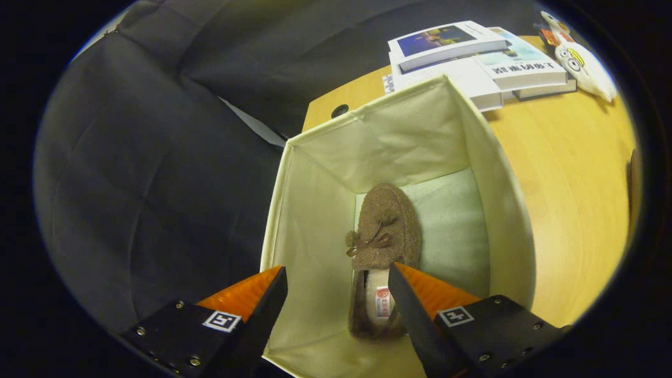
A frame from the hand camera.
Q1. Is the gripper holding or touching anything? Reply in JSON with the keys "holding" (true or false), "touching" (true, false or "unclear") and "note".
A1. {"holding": false, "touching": "unclear", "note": "The fingers are open with nothing gripped between them; whether a fingertip touches anything below can't be told from this view."}

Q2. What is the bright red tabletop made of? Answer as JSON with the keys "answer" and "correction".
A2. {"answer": "It looks like wood or a wood-effect surface.", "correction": "The tabletop is not bright red; it is a yellowish light brown."}

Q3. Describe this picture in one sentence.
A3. A gripper with orange-tipped fingers is positioned over an open pale fabric box with a brown shoe inside, on a wooden table with some books and dark fabric nearby.

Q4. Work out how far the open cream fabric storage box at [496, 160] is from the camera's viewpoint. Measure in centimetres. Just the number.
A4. 10.7

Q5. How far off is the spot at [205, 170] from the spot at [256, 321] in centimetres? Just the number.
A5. 73.6

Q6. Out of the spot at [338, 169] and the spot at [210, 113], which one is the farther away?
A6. spot at [210, 113]

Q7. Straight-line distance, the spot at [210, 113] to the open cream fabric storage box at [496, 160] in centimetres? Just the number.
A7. 89.4

